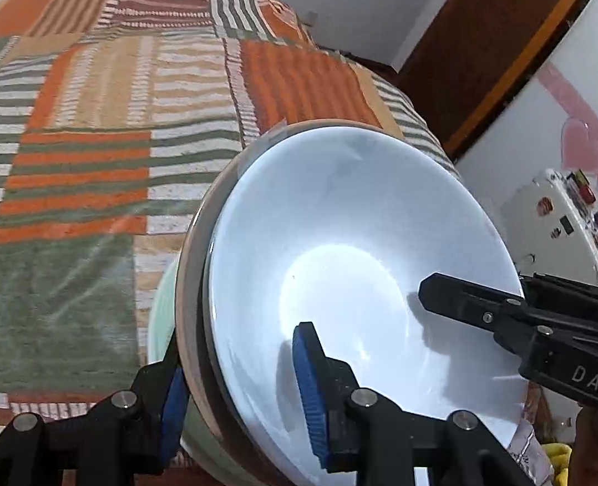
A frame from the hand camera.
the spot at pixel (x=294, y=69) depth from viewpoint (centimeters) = 38
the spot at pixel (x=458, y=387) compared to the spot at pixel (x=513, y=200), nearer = spot at pixel (x=458, y=387)
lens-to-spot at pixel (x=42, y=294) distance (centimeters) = 16
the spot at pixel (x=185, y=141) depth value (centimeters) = 26
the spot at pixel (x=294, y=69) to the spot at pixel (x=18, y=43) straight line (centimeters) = 42
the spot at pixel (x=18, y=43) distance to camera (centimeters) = 31
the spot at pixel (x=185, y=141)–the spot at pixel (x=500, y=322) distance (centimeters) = 25
